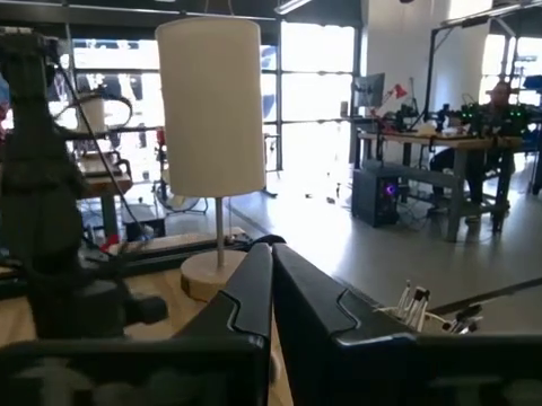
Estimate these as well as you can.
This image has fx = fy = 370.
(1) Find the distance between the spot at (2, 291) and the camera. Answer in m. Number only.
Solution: 0.56
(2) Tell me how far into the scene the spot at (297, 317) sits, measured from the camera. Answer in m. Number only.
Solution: 0.08
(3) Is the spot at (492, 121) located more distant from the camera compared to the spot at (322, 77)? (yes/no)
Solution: No.
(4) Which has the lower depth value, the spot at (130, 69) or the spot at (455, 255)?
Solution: spot at (455, 255)
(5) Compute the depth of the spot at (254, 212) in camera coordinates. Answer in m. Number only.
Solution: 4.05
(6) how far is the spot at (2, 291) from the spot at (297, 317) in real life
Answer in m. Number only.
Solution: 0.67
